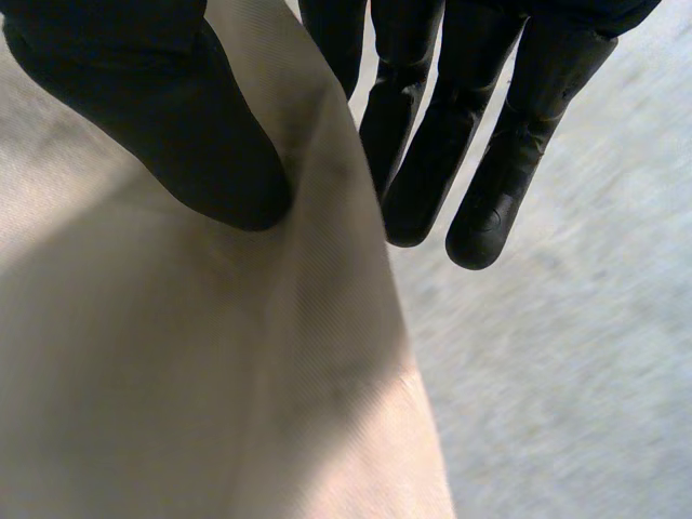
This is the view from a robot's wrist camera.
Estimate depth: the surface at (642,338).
Approximately 63.2 cm.
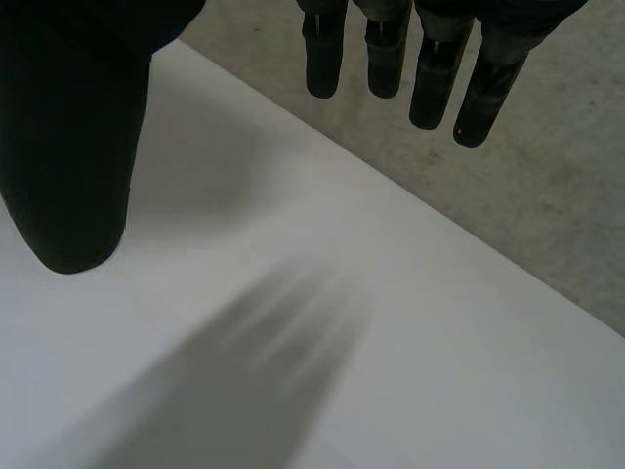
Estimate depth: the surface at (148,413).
Approximately 30.6 cm.
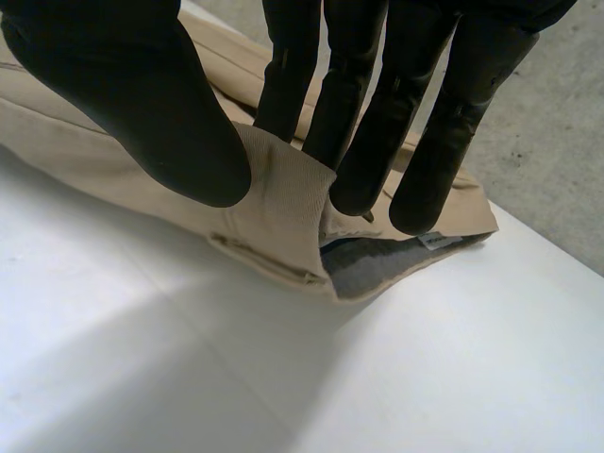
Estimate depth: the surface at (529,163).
Approximately 54.7 cm.
